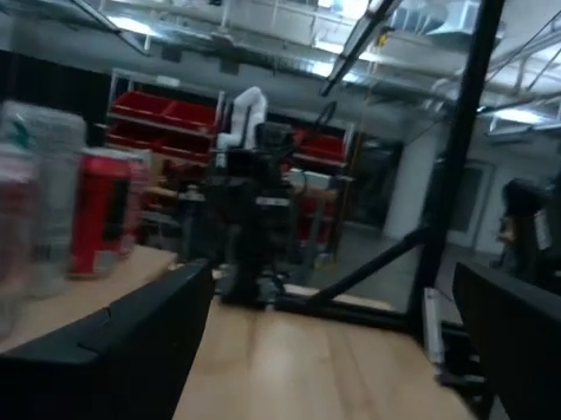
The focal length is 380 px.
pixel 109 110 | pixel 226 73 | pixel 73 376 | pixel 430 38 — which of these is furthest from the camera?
pixel 226 73

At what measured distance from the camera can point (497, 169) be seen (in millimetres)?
5159

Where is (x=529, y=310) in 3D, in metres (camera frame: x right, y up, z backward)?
(0.051, -0.021, -0.074)

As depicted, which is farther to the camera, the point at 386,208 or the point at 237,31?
the point at 386,208

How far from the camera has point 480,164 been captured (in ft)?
16.935

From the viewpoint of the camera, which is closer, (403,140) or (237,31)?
(237,31)

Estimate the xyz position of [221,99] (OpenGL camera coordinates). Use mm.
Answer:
(-602, 1134, -3975)

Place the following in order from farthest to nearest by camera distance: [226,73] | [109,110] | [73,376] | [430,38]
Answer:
[226,73] > [430,38] > [109,110] > [73,376]

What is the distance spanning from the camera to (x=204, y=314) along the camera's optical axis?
0.102 metres

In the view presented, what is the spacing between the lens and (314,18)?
4.794 metres

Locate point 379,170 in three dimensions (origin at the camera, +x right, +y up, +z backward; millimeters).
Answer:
(1383, 550, -5259)

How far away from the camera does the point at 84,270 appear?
368 mm

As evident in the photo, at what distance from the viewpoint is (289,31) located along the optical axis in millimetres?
4837

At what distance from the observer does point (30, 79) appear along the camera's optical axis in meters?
4.005

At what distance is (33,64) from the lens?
4.034m

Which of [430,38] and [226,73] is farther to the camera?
[226,73]

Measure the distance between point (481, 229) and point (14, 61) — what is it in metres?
5.917

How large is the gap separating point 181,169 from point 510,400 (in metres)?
3.050

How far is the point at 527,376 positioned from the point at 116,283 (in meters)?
0.380

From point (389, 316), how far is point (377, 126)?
4.816m

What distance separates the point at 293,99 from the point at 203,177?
8.582ft

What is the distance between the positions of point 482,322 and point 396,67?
5.341m

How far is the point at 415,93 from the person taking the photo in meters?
5.278
